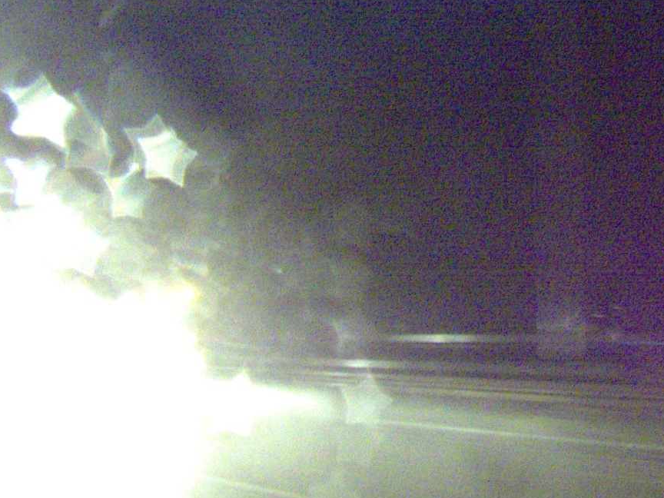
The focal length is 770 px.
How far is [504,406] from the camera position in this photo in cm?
1137

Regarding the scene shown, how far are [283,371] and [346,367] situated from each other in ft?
5.80

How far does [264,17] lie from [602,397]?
9884mm

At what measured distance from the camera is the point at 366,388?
13231 millimetres

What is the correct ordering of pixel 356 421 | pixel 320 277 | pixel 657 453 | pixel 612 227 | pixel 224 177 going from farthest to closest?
pixel 224 177, pixel 320 277, pixel 612 227, pixel 356 421, pixel 657 453

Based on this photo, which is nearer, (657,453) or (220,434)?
(657,453)

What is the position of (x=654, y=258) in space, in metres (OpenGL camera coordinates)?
(20.08, -0.57, -46.44)

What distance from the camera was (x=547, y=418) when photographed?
10539 millimetres

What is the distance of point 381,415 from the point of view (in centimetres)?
1228

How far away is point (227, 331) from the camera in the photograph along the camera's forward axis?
52.1 m

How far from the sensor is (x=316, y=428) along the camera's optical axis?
11942mm

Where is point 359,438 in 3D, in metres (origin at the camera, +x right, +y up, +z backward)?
(0.40, -2.62, -10.73)

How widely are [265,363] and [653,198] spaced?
122ft

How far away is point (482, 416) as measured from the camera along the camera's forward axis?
438 inches

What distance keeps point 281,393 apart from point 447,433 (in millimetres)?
5153

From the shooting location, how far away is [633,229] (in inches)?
1836

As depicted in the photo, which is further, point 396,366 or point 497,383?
point 396,366

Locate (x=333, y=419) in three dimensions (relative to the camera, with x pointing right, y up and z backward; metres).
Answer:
(0.02, -2.81, -12.80)

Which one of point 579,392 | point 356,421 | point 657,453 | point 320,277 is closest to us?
point 657,453

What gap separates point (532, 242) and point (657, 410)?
43.9 metres

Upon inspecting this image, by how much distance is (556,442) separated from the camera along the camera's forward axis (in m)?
9.80

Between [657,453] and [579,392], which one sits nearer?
[657,453]

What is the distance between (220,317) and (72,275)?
1946 centimetres
